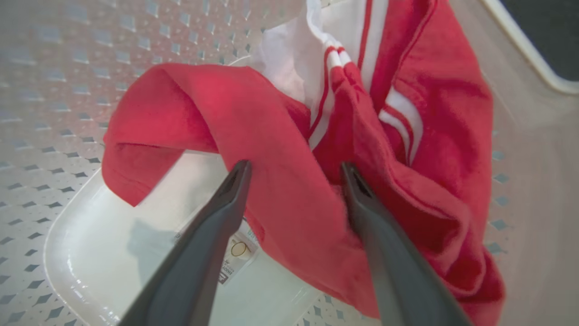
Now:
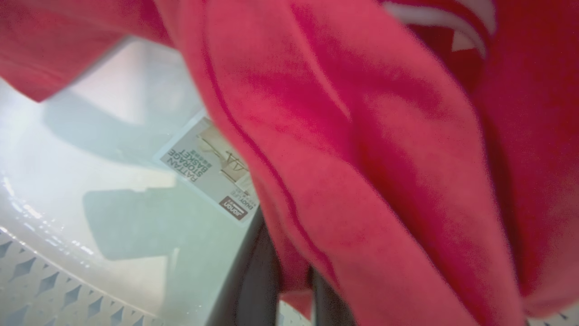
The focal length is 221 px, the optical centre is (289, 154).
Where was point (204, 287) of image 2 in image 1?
out of view
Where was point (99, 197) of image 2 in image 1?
[124, 275]
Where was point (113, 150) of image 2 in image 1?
[139, 239]
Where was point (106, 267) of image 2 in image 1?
out of view
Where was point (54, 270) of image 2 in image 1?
out of view
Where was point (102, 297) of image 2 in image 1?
out of view
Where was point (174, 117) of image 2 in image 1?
[180, 214]
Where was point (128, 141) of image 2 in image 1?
[149, 233]
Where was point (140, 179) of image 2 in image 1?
[153, 260]
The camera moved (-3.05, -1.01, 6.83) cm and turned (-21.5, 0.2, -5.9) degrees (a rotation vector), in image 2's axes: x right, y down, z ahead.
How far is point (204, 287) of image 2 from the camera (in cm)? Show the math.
In image 1: out of view, so can't triangulate
Estimated depth ~ 15.1 cm
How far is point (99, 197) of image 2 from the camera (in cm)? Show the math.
In image 1: (124, 275)
Lens distortion: too large to triangulate
Estimated depth ~ 12.0 cm
